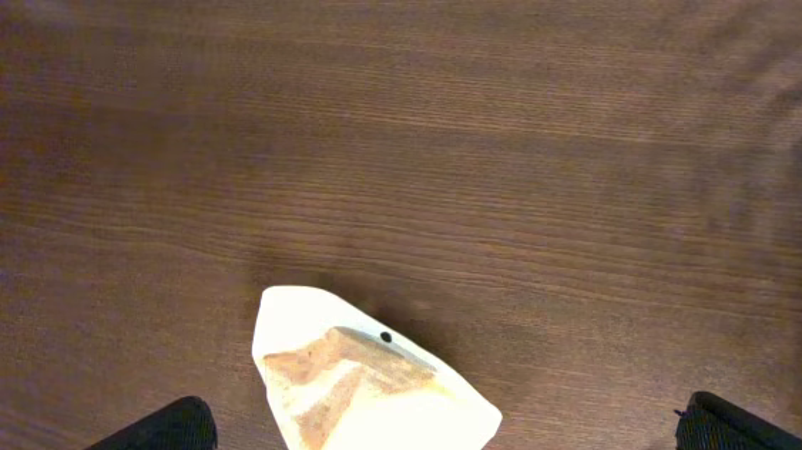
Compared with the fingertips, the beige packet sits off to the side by 3.6 centimeters to the left.
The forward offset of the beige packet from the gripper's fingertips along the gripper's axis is 10.5 centimeters.
